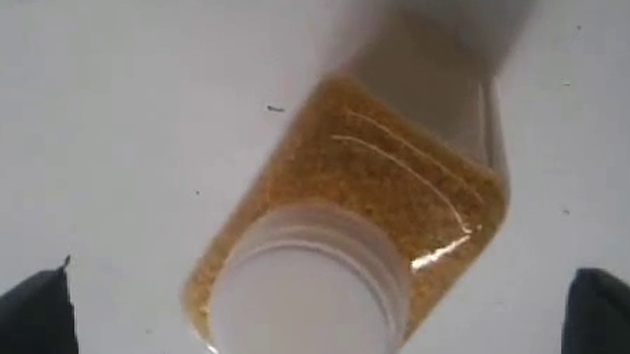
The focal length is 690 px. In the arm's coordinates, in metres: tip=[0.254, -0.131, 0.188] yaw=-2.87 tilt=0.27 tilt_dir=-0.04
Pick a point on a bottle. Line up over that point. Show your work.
Bottle: pixel (378, 198)
Where the gripper would land: (346, 268)
Error right in the image: about 0.003 m
Error up in the image: about 0.007 m
Image right, in the arm's axes = (cos(yaw), sin(yaw)) = (cos(-2.87), sin(-2.87)) = (-0.963, -0.268)
Image up, in the arm's axes = (-sin(yaw), cos(yaw)) = (0.268, -0.963)
Move = error right * image right + error up * image up = 0.003 * (-0.963, -0.268) + 0.007 * (0.268, -0.963) = (-0.001, -0.008) m
Target = tip + move = (0.254, -0.131) + (-0.001, -0.008) = (0.253, -0.139) m
Distance to move = sqrt((-0.001)^2 + (-0.008)^2) = 0.008 m
Lined up to begin with (within 0.02 m)? 0.008 < 0.02, so yes
